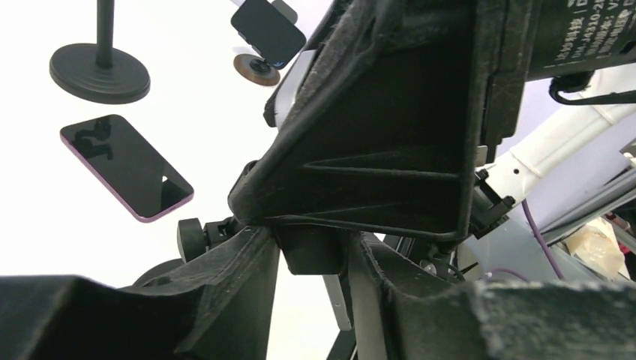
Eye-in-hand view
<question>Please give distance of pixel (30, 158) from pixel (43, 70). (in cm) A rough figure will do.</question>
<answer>15 cm</answer>
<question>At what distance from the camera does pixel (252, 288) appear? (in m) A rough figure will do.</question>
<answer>0.09 m</answer>
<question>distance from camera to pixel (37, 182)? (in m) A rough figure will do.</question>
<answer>0.31 m</answer>
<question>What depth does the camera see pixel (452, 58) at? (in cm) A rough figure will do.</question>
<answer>8 cm</answer>
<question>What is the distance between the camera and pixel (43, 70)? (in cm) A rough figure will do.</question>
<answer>40 cm</answer>
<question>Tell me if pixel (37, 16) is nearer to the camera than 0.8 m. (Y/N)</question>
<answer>Y</answer>
